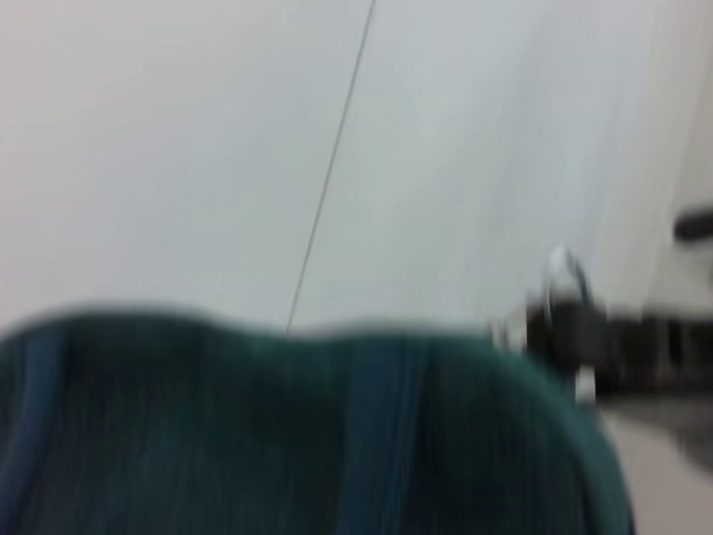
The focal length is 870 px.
What depth does the camera see the point at 510,115 at?
A: 96.2 cm
B: 199.2 cm
Answer: A: 96.2 cm
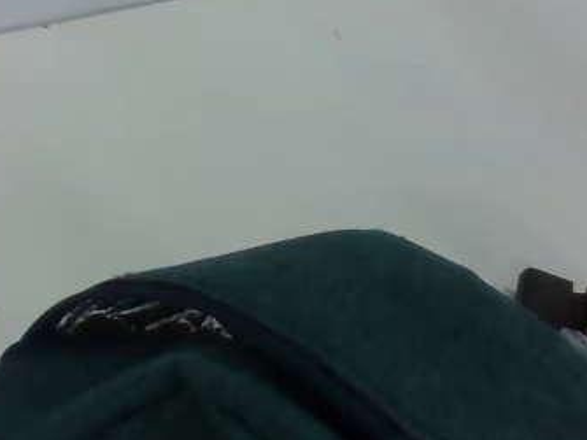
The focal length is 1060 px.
What depth does the camera see the point at 452,20 at?
A: 44.2 cm
B: 28.3 cm
C: 18.1 cm
D: 69.0 cm
Answer: D: 69.0 cm
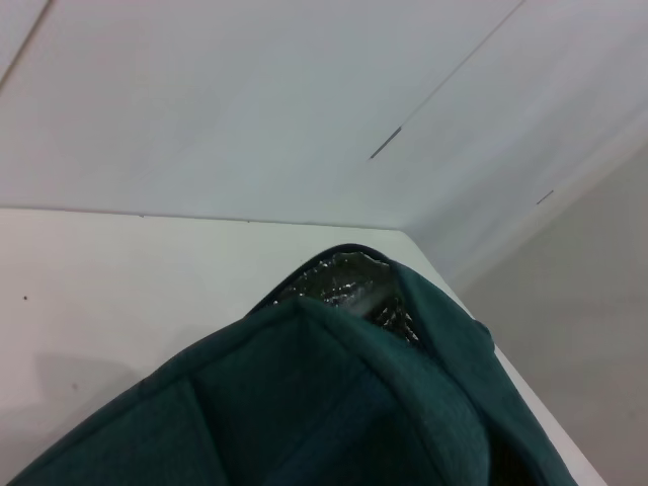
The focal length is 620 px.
What depth does the camera see the point at 225,26 at?
A: 20.5 cm
B: 11.5 cm
C: 36.5 cm
Answer: C: 36.5 cm
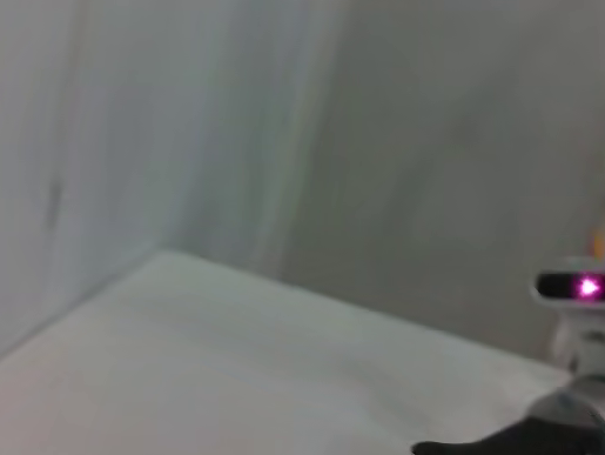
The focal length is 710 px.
What depth does the camera see the point at 508,266 at?
A: 159.4 cm
B: 269.4 cm
Answer: A: 159.4 cm
